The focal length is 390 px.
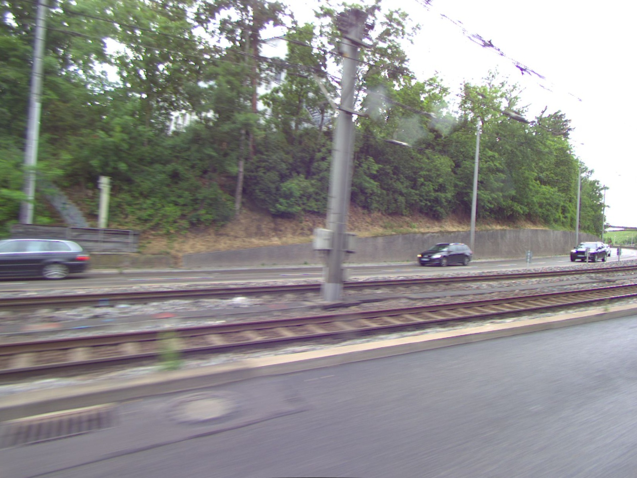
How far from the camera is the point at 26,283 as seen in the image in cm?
1098

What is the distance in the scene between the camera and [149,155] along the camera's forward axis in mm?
22112

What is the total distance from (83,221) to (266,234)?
8891 millimetres

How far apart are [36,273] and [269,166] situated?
521 inches

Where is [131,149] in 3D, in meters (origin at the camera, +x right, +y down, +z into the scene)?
(-9.17, -4.19, 19.19)

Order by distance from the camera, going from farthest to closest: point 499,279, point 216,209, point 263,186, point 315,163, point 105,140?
point 315,163
point 263,186
point 216,209
point 105,140
point 499,279

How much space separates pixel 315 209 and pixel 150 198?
1020cm

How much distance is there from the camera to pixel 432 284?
1261cm

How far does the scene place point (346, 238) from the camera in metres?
9.86

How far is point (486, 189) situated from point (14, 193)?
109 feet

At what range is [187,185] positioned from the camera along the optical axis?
21.2m

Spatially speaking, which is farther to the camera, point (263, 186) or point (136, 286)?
point (263, 186)

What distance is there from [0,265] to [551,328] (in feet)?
51.1

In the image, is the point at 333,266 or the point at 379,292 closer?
the point at 333,266

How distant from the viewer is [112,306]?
7.84m

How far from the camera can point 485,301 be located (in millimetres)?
10816

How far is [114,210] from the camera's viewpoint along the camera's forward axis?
1895 cm

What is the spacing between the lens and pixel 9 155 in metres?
16.6

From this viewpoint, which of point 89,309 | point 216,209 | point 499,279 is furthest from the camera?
point 216,209

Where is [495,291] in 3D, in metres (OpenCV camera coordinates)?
(5.60, 1.61, 12.42)

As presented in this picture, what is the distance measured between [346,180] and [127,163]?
14.2 m

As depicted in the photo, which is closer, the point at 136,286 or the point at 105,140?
the point at 136,286

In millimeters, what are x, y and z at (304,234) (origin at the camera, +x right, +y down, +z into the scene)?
(-811, -274, 23260)
